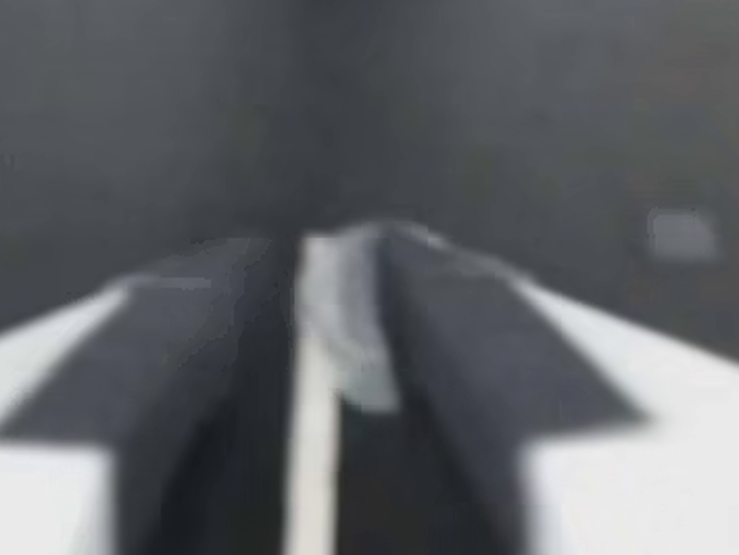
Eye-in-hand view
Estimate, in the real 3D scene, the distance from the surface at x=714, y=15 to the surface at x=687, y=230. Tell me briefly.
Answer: 10.2 centimeters or so.
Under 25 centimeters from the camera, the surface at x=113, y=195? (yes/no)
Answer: no
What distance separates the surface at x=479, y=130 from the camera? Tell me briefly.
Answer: The surface at x=479, y=130 sits about 42.0 centimeters away.
